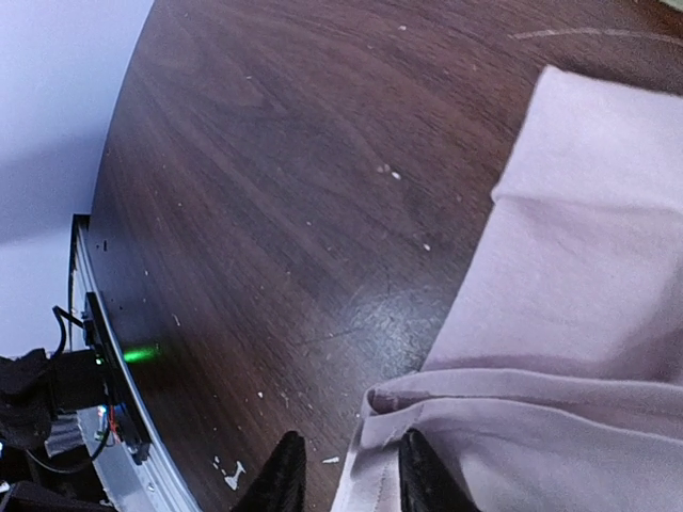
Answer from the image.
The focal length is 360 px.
(1) how much left or right till im lined up with the pink cloth at column 546, row 392
Use a full sentence.
Solution: I need to move sideways to line up with the pink cloth at column 546, row 392, and the move is 41 millimetres to the right.
(2) Seen from my wrist camera, is the pink cloth at column 546, row 392 above or below my line, and how far? Use a full sentence.
Solution: In the end effector frame, the vertical misalignment between the approach axis and the pink cloth at column 546, row 392 is 34 millimetres up.
